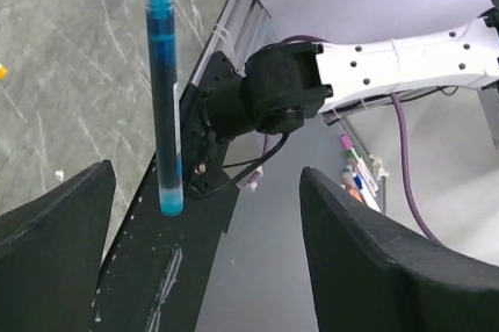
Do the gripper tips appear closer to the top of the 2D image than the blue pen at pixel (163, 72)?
No.

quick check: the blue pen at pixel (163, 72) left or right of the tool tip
My answer: left.

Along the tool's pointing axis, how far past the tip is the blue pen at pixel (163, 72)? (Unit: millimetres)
27 mm in the pointing direction.

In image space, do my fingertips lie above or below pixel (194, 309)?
The fingertips appear above pixel (194, 309) in the photo.

